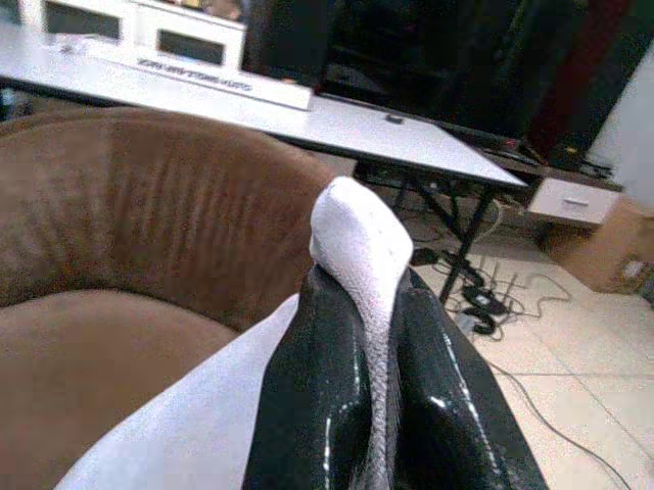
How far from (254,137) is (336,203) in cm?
84.0

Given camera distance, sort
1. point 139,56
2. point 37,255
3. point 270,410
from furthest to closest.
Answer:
point 139,56 → point 37,255 → point 270,410

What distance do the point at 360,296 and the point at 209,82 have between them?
52.63 inches

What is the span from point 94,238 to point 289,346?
0.88 m

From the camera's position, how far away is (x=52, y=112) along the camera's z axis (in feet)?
2.72

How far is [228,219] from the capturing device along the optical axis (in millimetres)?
823

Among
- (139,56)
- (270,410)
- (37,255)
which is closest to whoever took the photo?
(270,410)

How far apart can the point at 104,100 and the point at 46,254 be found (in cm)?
36.3

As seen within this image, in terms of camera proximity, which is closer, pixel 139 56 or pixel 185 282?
pixel 185 282

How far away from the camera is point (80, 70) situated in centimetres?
105.8

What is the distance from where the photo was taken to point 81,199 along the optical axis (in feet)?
2.63

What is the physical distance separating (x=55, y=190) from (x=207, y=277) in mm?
322

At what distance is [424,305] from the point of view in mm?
71

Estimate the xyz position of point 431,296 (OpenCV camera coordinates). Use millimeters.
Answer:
(20, 10, 74)

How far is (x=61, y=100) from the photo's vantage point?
94.8 cm

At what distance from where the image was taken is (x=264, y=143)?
0.87 m

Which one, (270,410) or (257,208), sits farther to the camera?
(257,208)

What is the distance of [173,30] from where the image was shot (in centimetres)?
149.7

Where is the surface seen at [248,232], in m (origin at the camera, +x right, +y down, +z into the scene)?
(-0.144, -0.018, 0.814)

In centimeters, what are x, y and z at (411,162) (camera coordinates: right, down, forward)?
(23.2, -20.4, 107.6)

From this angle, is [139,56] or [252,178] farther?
[139,56]

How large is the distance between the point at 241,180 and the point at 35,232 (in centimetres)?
38.8

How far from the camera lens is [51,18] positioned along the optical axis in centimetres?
141.7
